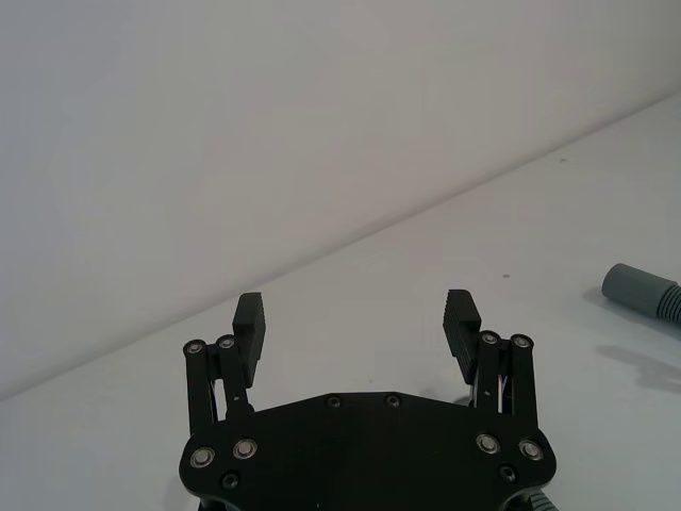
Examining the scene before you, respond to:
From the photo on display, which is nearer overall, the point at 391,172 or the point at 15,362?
the point at 15,362

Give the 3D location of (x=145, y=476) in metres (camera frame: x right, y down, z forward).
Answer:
(-0.112, 0.126, 0.238)

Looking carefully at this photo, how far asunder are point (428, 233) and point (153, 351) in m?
0.28

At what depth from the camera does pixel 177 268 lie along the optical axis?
36.7 cm

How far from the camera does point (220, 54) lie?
0.31 metres

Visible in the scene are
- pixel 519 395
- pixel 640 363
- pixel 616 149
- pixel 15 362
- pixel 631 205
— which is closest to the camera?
pixel 519 395

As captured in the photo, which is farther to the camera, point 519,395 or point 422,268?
point 422,268

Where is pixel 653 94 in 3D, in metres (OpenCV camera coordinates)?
(0.516, -0.265, 0.681)

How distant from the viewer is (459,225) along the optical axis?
440 mm

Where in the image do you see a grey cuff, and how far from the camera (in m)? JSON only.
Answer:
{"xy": [644, 291], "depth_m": 0.292}

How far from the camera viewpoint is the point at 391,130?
435 mm

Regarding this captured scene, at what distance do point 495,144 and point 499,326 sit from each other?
0.31 meters

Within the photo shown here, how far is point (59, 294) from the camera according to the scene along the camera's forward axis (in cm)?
32.1

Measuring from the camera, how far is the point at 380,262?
1.312 feet

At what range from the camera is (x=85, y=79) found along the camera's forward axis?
27.4 cm

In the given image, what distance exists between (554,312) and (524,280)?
1.69 inches

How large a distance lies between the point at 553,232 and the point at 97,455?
0.42m

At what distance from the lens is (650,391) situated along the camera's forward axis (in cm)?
25.0
